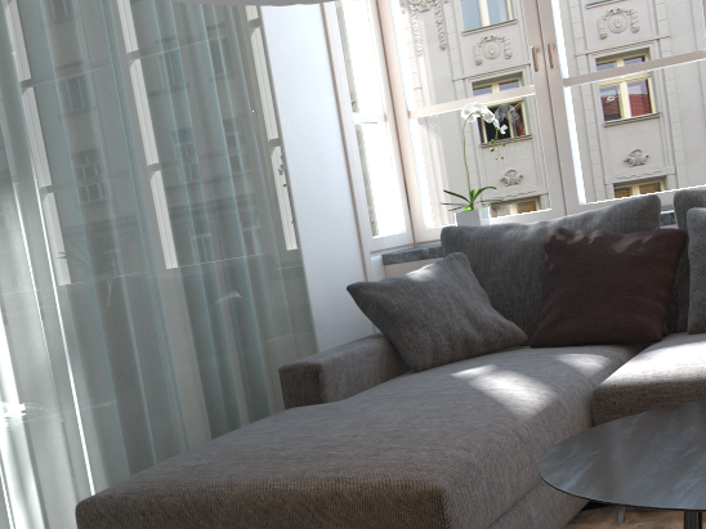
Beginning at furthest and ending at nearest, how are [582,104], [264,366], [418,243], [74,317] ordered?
1. [582,104]
2. [418,243]
3. [264,366]
4. [74,317]

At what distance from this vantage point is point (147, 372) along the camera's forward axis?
3273 millimetres

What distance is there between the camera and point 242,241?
379 centimetres

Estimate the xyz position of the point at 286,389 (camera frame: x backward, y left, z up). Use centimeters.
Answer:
(-347, 20, -38)

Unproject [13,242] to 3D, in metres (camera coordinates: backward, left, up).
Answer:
(-2.89, 0.85, 0.05)

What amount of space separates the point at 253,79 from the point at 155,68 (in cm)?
54

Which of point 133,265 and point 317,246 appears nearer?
point 133,265

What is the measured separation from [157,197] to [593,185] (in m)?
60.0

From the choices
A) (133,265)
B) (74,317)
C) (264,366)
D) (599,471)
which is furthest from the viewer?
(264,366)

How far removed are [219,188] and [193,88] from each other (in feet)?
1.05

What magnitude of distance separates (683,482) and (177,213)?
214 centimetres

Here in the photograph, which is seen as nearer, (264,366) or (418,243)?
(264,366)

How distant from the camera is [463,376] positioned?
340cm

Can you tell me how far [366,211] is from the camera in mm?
4589

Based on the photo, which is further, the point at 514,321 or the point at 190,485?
the point at 514,321

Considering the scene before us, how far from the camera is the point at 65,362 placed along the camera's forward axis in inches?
118

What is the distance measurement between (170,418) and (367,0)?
2262 millimetres

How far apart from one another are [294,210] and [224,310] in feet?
2.00

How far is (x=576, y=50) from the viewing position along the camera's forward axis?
61.5 metres

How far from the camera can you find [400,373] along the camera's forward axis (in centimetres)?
386

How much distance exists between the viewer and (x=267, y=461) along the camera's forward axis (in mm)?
2617

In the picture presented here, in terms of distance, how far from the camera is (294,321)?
4.01 meters

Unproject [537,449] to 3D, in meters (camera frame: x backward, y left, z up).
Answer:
(-2.70, -0.44, -0.45)
